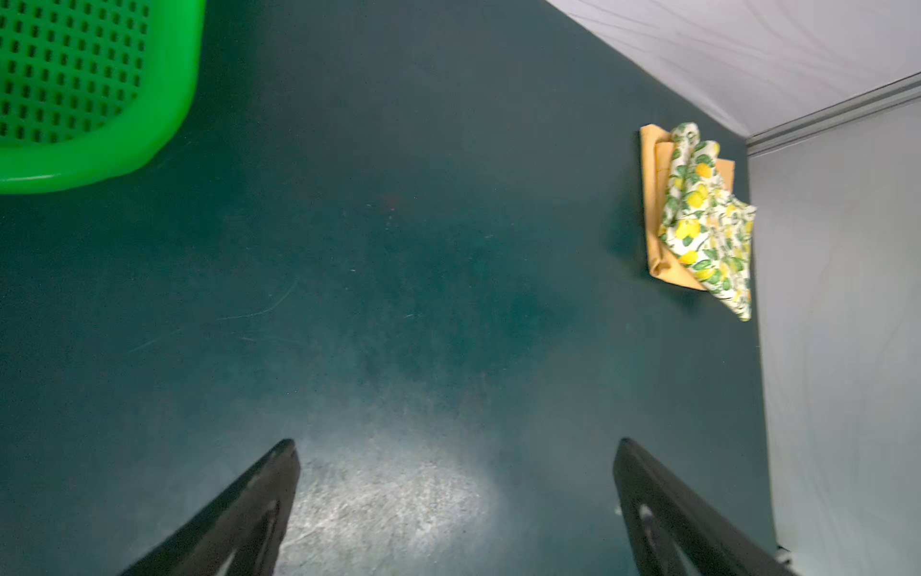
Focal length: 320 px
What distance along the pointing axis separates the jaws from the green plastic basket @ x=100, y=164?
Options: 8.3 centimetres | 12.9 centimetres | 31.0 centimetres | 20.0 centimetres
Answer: 8.3 centimetres
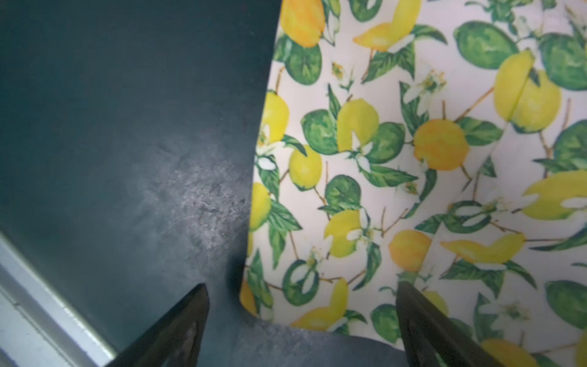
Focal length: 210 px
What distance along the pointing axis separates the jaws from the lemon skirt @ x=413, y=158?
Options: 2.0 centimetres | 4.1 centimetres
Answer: 4.1 centimetres
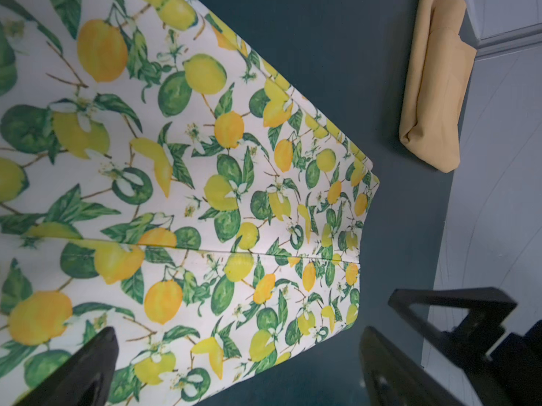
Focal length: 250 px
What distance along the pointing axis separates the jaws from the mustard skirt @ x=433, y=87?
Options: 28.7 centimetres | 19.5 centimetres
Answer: 28.7 centimetres
